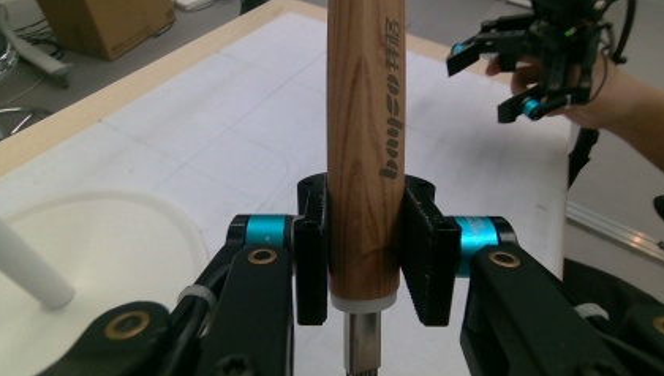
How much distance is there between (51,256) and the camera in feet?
0.87

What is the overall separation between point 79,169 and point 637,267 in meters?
1.71

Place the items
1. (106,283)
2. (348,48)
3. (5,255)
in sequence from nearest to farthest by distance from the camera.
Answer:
1. (348,48)
2. (5,255)
3. (106,283)

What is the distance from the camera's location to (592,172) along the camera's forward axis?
1596 millimetres

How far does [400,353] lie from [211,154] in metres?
0.27

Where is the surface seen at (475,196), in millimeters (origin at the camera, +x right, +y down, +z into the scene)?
(156, 9, 375)

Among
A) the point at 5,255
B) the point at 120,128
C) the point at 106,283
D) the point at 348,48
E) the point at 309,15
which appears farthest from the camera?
the point at 309,15

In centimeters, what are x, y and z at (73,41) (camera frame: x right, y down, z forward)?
(-125.1, -70.8, 164.3)

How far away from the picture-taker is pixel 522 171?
1.347 feet

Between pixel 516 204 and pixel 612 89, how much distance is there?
143 mm

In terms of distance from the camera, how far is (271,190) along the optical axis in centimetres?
35.1

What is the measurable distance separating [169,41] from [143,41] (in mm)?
133

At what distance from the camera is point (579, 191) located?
1506mm

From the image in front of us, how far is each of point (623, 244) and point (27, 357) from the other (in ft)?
5.76

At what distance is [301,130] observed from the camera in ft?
1.38

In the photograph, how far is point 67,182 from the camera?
0.33 metres

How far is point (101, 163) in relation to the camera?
35.1cm

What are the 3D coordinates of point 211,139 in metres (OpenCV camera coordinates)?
(-0.139, -0.055, 0.393)

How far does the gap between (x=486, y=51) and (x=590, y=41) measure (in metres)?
0.09

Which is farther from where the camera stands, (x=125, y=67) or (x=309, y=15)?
(x=125, y=67)

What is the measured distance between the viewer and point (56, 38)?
1.73 m

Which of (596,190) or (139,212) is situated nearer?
(139,212)

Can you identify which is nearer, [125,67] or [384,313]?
[384,313]
